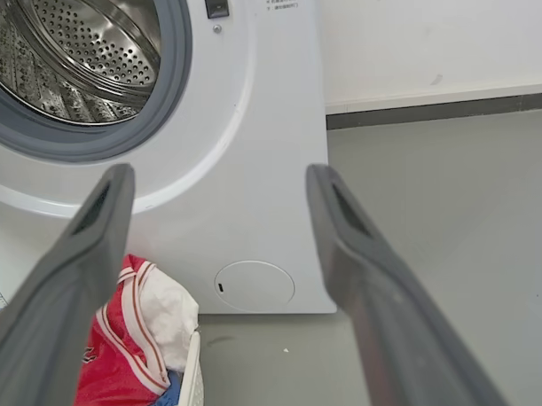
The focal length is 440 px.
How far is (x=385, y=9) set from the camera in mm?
961

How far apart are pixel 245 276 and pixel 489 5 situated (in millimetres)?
793

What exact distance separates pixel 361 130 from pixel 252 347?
2.147 ft

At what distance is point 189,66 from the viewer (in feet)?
1.510

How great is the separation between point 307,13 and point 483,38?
76.0 cm

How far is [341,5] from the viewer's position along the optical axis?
960mm

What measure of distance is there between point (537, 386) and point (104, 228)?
2.171 ft

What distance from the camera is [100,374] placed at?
57.6cm

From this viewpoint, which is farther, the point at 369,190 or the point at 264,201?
the point at 369,190

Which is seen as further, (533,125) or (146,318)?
(533,125)

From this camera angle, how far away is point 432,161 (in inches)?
39.15

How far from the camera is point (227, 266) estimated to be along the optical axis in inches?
24.37

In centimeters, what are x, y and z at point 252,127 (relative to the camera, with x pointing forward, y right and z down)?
(48.0, -2.1, -8.4)

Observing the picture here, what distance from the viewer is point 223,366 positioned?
65.8 cm

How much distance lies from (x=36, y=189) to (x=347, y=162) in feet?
2.224

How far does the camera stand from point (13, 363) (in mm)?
61

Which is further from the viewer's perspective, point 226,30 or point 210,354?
point 210,354

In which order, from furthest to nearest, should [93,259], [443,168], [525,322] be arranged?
[443,168] → [525,322] → [93,259]

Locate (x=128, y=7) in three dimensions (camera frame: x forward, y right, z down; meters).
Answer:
(0.766, -0.268, -0.368)

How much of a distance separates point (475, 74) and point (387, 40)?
222 millimetres

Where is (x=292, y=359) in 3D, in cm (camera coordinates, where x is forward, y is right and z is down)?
(65.9, 2.7, 22.0)

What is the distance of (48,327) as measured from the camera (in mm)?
68

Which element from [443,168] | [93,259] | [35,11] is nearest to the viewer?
[93,259]
